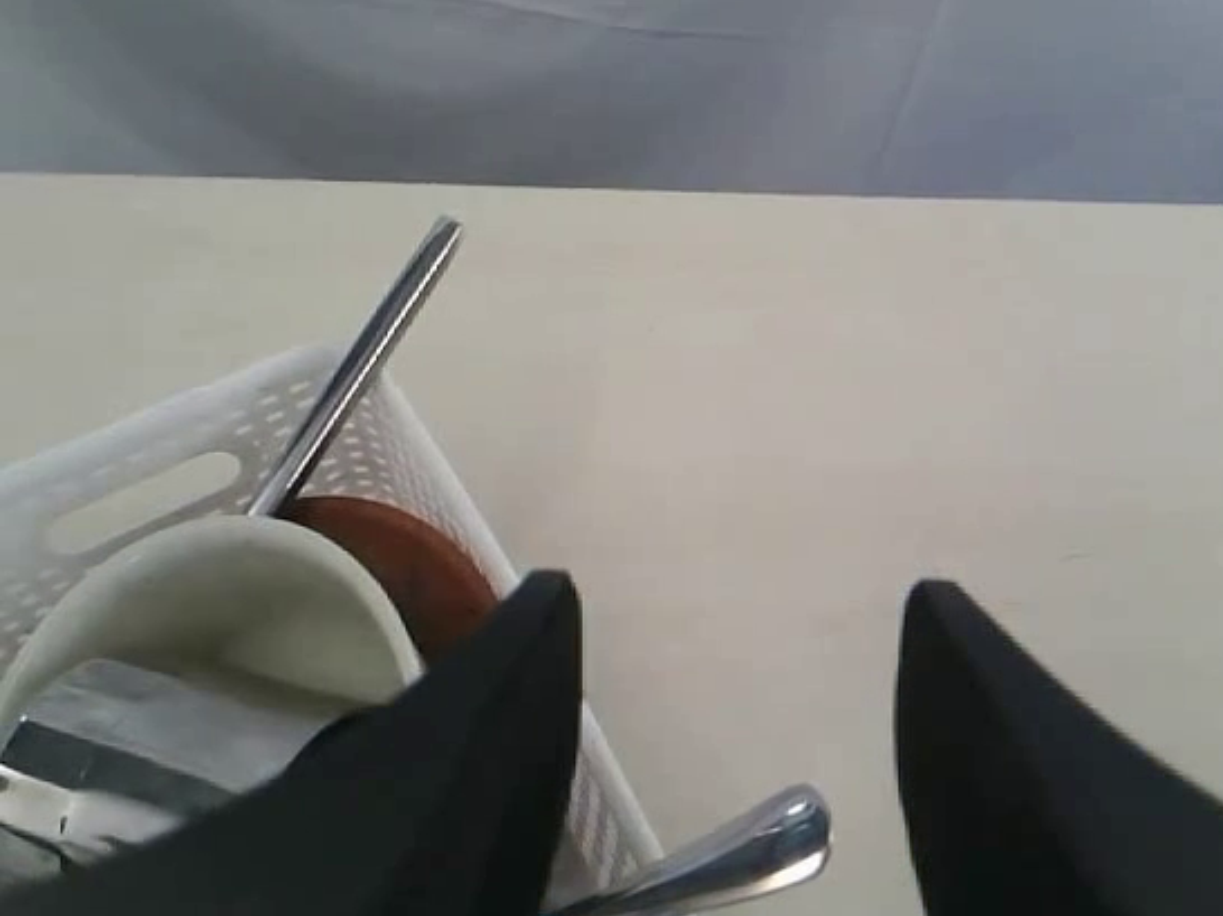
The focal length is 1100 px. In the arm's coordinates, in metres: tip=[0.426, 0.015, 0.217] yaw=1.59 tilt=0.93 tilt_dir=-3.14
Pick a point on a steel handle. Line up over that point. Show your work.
Steel handle: at (717, 858)
Going straight down, the gripper lands at: (693, 874)
Gap right in the image ≈ 0.005 m
Gap up in the image ≈ 0.002 m
Image right, in the arm's axes = (cos(yaw), sin(yaw)) = (cos(1.59), sin(1.59)) = (-0.019, 1.000)
Image up, in the arm's axes = (-sin(yaw), cos(yaw)) = (-1.000, -0.019)
Move = gap right · image right + gap up · image up = 0.005 · (-0.019, 1.000) + 0.002 · (-1.000, -0.019) = (-0.002, 0.005) m
Target = tip + move = (0.426, 0.015) + (-0.002, 0.005) = (0.424, 0.020) m
Distance to move = √((-0.002)² + 0.005²) = 0.005 m
Lined up to begin with (within 0.02 m)? 0.005 < 0.02, so yes
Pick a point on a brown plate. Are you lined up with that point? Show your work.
Brown plate: at (404, 554)
Going straight down, the gripper lands at: (693, 874)
Gap right in the image ≈ -0.081 m
Gap up in the image ≈ 0.090 m
Image right, in the arm's axes = (cos(yaw), sin(yaw)) = (cos(1.59), sin(1.59)) = (-0.019, 1.000)
Image up, in the arm's axes = (-sin(yaw), cos(yaw)) = (-1.000, -0.019)
Move = gap right · image right + gap up · image up = -0.081 · (-0.019, 1.000) + 0.090 · (-1.000, -0.019) = (-0.088, -0.083) m
Target = tip + move = (0.426, 0.015) + (-0.088, -0.083) = (0.338, -0.068) m
Distance to move = √((-0.088)² + (-0.083)²) = 0.121 m
Lined up (within 0.02 m)? 0.121 ≥ 0.02, so no
